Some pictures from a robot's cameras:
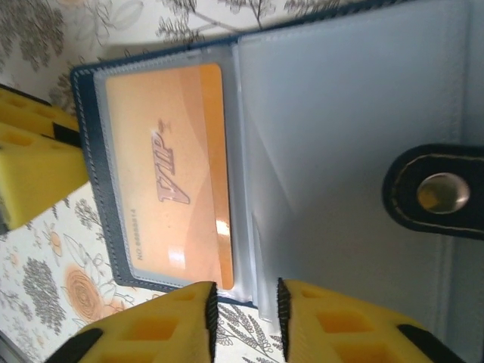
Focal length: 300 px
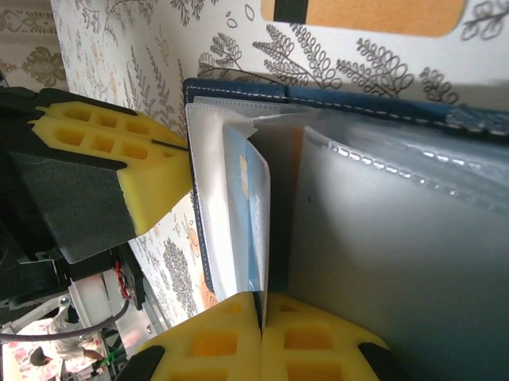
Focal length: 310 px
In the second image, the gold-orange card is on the right.
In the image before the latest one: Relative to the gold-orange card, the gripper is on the right.
